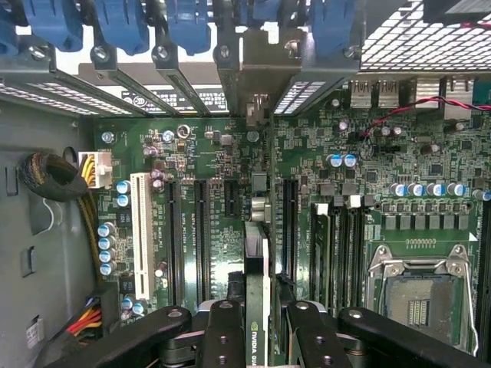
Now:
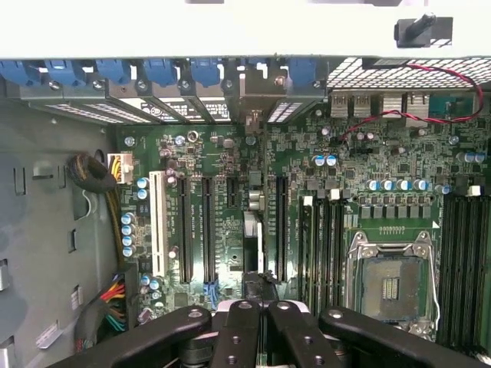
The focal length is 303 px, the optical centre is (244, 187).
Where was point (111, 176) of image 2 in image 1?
[81, 180]
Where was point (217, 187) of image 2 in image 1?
[213, 192]
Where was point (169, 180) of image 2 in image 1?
[154, 184]
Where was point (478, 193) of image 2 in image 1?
out of view
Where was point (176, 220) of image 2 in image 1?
[164, 231]
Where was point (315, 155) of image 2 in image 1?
[330, 154]
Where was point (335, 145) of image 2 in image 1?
[355, 142]
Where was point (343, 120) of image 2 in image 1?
[364, 112]
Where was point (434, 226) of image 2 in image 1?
[471, 239]
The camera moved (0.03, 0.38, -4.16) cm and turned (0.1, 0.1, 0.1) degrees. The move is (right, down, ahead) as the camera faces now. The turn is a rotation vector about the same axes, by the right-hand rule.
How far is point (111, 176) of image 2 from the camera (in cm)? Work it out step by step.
Match in image 1: (81, 180)
Lens distortion: small
Corrected for the turn = (81, 180) rotated by (-0.1, -0.1, -0.1) degrees = (80, 181)
Shift in x = 80 - 111 = -31 px
Pixels from centre = 80 - 244 = -164 px
Depth = (focal length * move right - pixels from centre * move ahead) / shift = (303 * 0.03 - (-164) * (-4.16)) / (-31) = (9.09 - 682.24) / (-31) = -673.15 / (-31) = 21.7 cm
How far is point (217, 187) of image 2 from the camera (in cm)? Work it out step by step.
Match in image 1: (213, 192)
Lens distortion: small
Corrected for the turn = (213, 192) rotated by (-0.1, -0.1, -0.1) degrees = (212, 193)
Shift in y = 193 - 187 = 6 px, too small to triangulate
Estimated depth ≈ 25.5 cm
